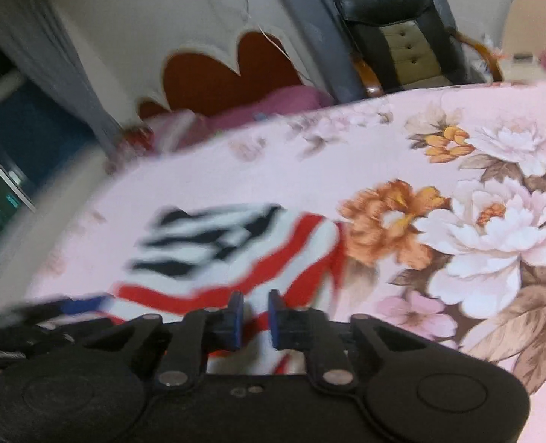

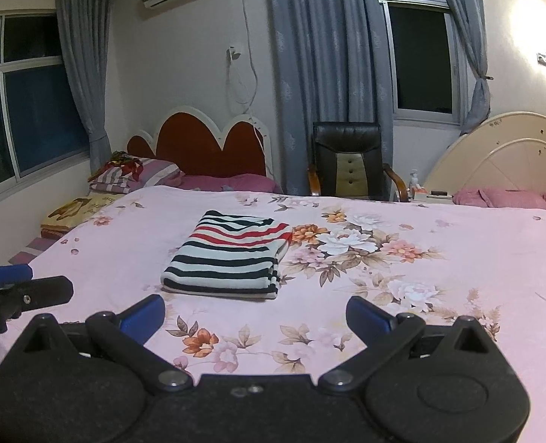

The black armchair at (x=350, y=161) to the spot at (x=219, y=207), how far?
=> approx. 112.6 cm
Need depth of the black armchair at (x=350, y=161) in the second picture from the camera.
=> approx. 173.1 cm
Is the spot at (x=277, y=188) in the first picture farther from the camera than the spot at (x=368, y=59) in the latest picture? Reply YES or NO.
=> NO
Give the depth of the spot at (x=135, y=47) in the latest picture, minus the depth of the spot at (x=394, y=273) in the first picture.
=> 182.7 cm
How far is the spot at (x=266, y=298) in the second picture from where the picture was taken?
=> approx. 50.9 cm
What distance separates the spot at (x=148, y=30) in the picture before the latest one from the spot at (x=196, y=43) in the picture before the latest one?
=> approx. 43.1 cm
